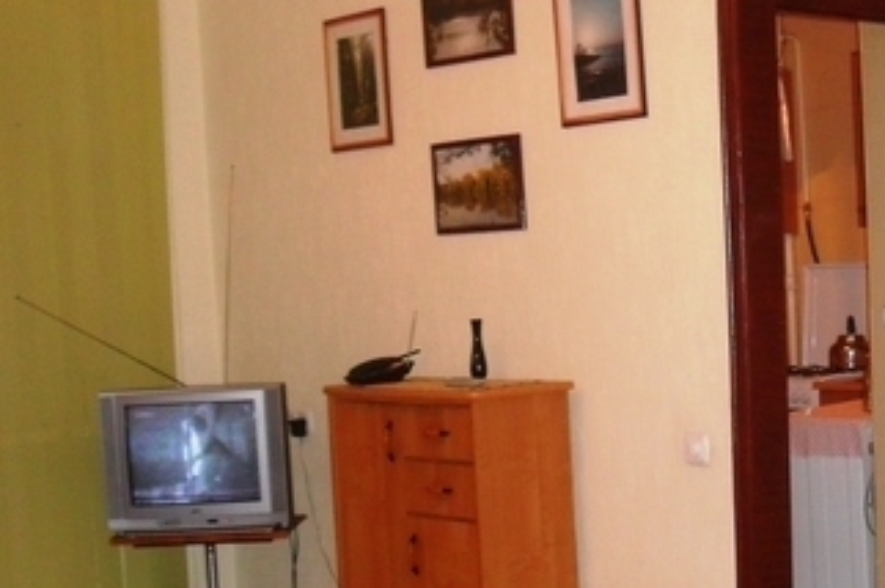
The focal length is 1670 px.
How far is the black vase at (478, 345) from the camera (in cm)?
495.0
